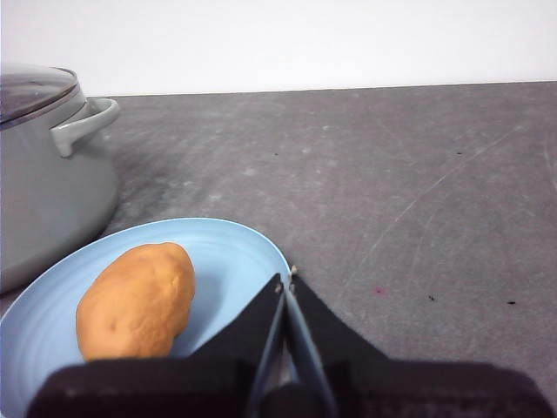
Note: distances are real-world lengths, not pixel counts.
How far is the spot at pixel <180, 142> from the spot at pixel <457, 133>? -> My estimate is 389 millimeters.
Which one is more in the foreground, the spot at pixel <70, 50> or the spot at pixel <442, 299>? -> The spot at pixel <442, 299> sits closer.
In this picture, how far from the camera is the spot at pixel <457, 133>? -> Its depth is about 519 millimeters.
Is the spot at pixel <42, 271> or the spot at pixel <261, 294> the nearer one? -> It looks like the spot at pixel <261, 294> is nearer.
